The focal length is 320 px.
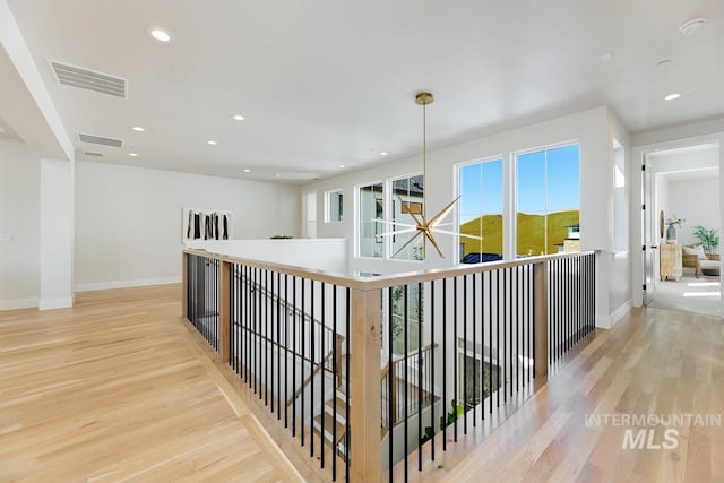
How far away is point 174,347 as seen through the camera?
323 cm

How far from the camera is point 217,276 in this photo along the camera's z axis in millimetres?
3205

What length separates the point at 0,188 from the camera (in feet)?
15.8

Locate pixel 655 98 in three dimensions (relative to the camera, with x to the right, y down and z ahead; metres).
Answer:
(3.24, -1.57, 3.53)

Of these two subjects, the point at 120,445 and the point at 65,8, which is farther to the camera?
the point at 65,8

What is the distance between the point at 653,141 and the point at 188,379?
254 inches

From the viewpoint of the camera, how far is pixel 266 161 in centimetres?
645

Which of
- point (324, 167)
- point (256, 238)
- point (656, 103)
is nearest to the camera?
point (656, 103)

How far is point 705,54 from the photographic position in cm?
267

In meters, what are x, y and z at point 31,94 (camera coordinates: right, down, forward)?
(-2.79, -1.24, 2.70)

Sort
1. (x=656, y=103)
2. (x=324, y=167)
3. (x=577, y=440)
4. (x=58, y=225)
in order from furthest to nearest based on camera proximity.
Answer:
(x=324, y=167) → (x=58, y=225) → (x=656, y=103) → (x=577, y=440)

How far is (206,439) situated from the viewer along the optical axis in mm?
1805

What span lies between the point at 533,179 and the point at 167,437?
194 inches

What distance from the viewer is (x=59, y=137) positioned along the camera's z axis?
3982 mm

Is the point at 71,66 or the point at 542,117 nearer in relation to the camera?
the point at 71,66

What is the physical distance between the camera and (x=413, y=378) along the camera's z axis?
5.04m

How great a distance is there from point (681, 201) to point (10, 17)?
12621mm

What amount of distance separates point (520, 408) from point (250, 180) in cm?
813

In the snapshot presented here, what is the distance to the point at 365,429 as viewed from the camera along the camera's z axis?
1.28m

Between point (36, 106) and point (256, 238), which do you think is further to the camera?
point (256, 238)

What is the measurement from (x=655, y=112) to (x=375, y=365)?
487 centimetres

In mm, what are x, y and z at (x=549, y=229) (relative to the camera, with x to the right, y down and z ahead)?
(2615, -174, 4473)

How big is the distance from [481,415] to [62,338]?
4283mm
